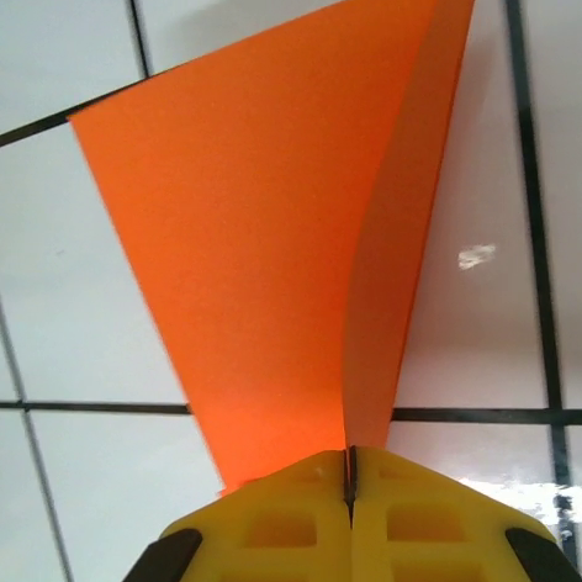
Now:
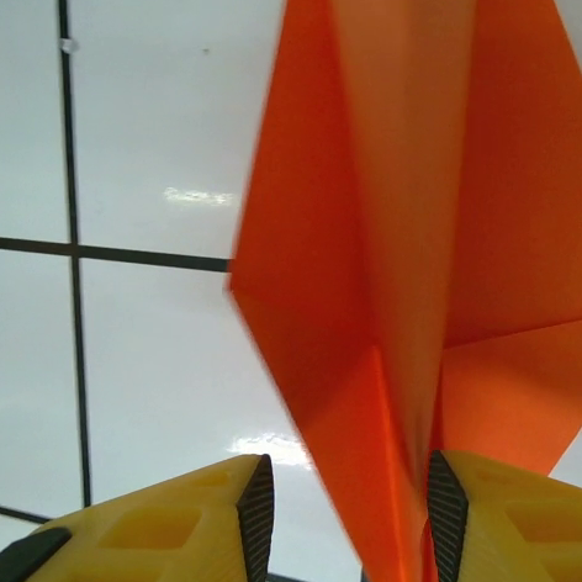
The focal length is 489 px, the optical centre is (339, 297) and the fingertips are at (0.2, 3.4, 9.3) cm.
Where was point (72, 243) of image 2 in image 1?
[20, 400]
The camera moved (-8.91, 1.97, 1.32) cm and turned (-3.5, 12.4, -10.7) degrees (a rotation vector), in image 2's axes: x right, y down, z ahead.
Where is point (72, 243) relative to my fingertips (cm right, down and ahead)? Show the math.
In image 1: (20, 400)
Lens distortion: small
Without the rotation = (20, 400) rotated by (3.5, -12.4, 10.7) degrees = (-169, 303)
Parallax in x = -169 − 72 = -241 px
Pixels from centre = -169 − 339 = -508 px
Depth = (focal length × move right − pixels from centre × move ahead) ÷ parallax = (489 × (-8.91) − (-508) × 1.32) ÷ (-241) = (-4356.99 − (-670.56)) ÷ (-241) = -3686.43 ÷ (-241) = 15.3 cm
Right of the camera = (x − centre x) × depth ÷ focal length = (72 − 339) × 15.3 ÷ 489 = -8.4 cm
Down from the camera = (y − centre y) × depth ÷ focal length = (243 − 297) × 15.3 ÷ 489 = -1.7 cm
Offset = (right, down, depth) − fingertips = (-8.4, -1.7, 15.3) − (0.2, 3.4, 9.3) = (-8.6, -5.1, 6.0) cm
Between the fingers? no
